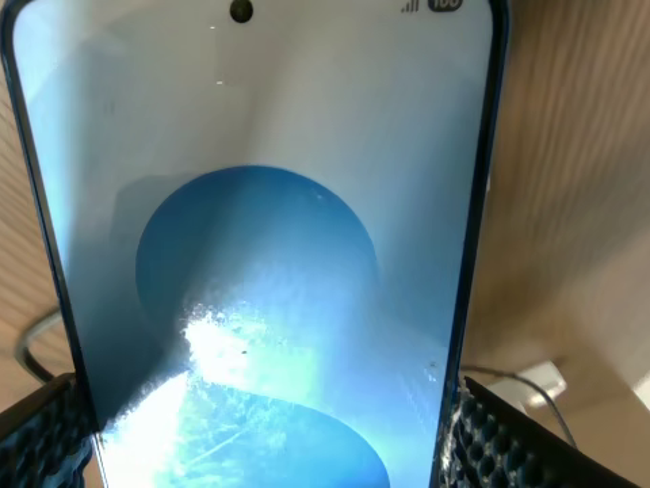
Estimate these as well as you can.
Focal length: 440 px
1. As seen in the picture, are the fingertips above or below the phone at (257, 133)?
below
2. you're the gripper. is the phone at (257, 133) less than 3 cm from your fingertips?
nope
